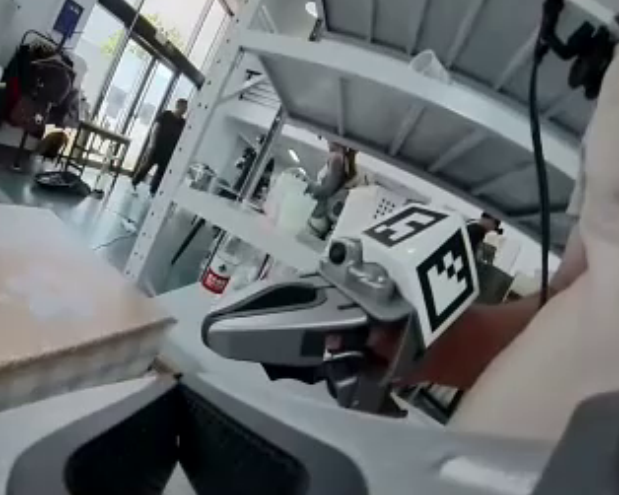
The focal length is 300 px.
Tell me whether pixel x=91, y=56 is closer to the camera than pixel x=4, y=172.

nope

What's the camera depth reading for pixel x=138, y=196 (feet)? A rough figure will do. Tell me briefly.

Roughly 11 feet.

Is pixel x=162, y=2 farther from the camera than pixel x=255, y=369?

yep

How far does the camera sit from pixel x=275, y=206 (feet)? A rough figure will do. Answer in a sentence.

It's roughly 3 feet from the lens.

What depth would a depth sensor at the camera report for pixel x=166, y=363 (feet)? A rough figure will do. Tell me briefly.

Approximately 2 feet.

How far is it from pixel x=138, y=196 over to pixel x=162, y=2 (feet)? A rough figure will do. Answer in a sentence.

They're about 11 feet apart.

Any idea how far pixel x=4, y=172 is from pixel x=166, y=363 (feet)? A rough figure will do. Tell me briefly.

10 feet or so.

